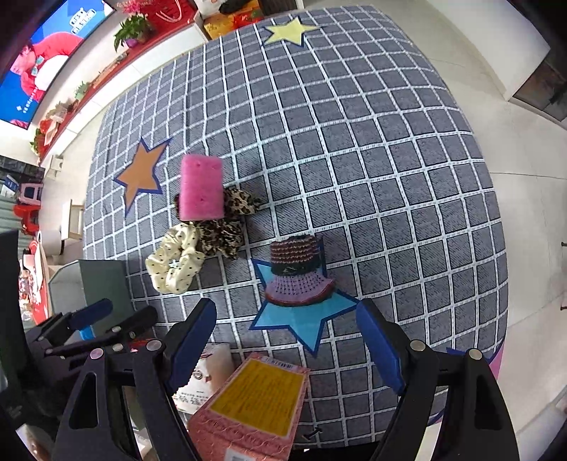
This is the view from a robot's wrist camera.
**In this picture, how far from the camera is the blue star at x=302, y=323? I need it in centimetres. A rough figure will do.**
24

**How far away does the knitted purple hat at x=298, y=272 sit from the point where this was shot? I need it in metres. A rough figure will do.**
0.20

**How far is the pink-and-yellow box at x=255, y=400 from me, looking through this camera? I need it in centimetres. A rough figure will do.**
16

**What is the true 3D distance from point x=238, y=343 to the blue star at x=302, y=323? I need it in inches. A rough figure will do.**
3

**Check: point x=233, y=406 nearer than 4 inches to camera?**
no

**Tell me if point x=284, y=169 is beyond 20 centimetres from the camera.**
yes

